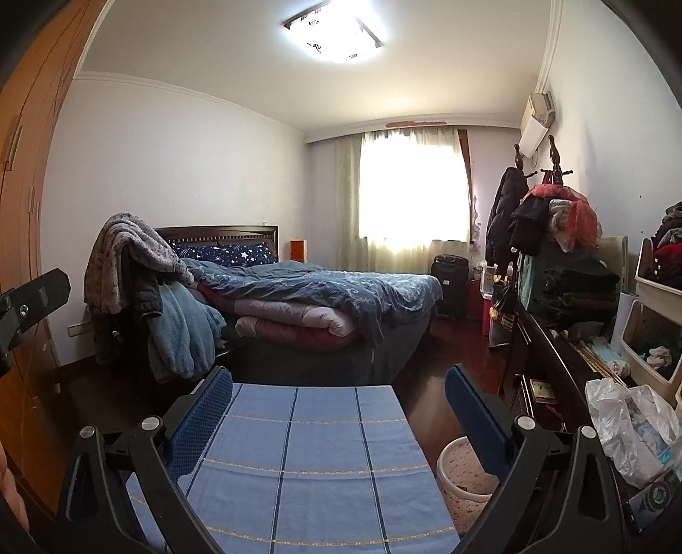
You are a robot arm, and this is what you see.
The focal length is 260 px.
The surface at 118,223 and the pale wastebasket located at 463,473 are 1.4 meters apart.
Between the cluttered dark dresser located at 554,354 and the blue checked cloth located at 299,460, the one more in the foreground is the blue checked cloth.
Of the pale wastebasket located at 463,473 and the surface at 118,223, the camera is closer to the pale wastebasket located at 463,473.
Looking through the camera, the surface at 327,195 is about 3.7 meters away.
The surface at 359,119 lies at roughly 3.1 meters from the camera.
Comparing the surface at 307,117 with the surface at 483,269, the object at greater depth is the surface at 307,117.
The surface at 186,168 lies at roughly 2.1 meters from the camera.
